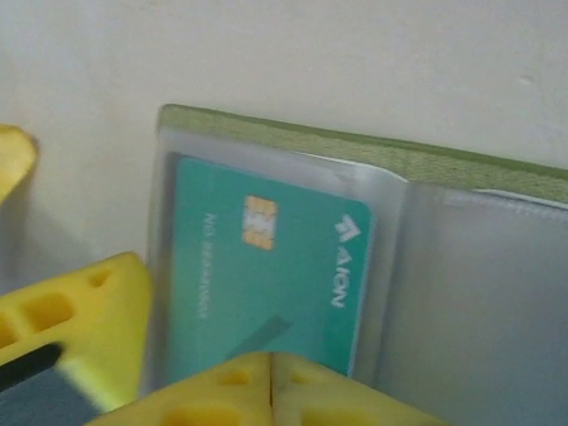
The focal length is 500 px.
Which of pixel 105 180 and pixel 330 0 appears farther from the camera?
pixel 105 180

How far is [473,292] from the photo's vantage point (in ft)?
0.299

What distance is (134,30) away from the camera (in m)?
0.142

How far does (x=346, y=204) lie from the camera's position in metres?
0.104

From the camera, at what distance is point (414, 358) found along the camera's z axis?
10.1cm

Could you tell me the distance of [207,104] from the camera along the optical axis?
0.129 m

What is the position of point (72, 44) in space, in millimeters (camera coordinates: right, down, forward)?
(-71, -56, 161)

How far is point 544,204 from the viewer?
8.2cm

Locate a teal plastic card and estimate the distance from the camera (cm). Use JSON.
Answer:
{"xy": [266, 277], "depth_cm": 12.0}

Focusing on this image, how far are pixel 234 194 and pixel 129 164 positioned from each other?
0.046 m

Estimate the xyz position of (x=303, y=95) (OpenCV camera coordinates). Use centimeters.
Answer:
(0.4, -2.6, 11.1)

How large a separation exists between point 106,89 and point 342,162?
89 mm

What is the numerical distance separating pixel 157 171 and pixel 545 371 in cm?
10.7

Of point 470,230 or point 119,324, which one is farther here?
point 119,324

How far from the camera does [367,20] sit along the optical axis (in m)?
0.100

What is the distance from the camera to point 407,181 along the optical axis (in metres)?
0.096

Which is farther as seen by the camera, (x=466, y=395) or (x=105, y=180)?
(x=105, y=180)
